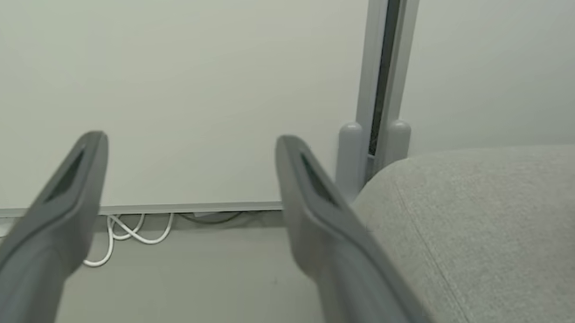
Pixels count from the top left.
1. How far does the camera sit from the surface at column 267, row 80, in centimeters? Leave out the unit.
71.3
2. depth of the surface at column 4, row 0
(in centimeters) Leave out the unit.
57.2
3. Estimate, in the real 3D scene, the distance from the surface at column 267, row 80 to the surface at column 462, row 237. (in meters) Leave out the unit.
0.423
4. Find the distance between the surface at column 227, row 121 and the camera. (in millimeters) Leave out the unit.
739
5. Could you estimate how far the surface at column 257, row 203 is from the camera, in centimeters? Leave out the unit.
83.9
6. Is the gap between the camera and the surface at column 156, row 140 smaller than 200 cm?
Yes.
